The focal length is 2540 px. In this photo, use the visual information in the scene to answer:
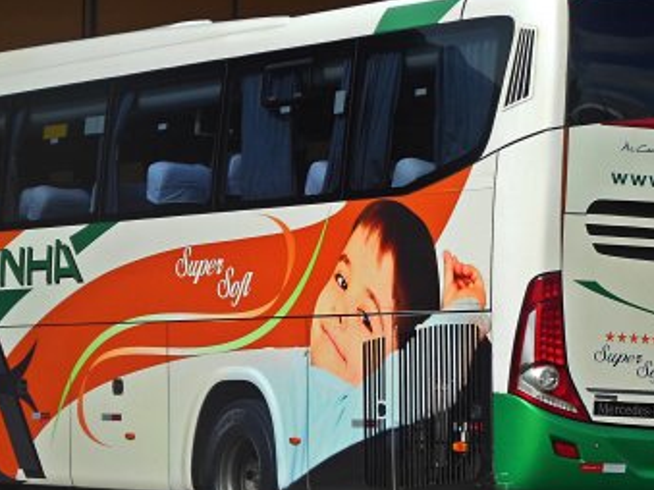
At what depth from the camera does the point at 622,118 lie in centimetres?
1547

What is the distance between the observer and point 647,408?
1561cm

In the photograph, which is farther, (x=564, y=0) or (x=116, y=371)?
(x=116, y=371)

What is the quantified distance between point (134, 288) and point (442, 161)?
3585 millimetres

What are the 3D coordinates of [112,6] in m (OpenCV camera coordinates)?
(-2.71, -3.02, 32.15)

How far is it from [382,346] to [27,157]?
190 inches

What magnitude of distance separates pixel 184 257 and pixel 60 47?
285 cm

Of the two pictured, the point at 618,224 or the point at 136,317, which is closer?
the point at 618,224

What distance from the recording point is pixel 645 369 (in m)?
15.6

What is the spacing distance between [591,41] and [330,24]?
2288mm

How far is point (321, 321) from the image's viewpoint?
1676 cm

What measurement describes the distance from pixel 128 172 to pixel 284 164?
1985 mm

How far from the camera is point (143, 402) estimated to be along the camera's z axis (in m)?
18.5

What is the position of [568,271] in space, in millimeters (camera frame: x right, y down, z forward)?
(1455, 157, 15335)

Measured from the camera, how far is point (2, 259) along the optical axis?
20.2 meters

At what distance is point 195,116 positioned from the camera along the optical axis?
18155 millimetres

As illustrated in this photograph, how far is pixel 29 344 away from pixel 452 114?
541cm

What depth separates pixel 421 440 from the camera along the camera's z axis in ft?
51.9

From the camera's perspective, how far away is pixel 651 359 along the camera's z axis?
1563 centimetres

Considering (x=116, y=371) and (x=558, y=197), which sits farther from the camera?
(x=116, y=371)

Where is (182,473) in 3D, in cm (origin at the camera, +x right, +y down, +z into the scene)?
(-103, 163, 1803)
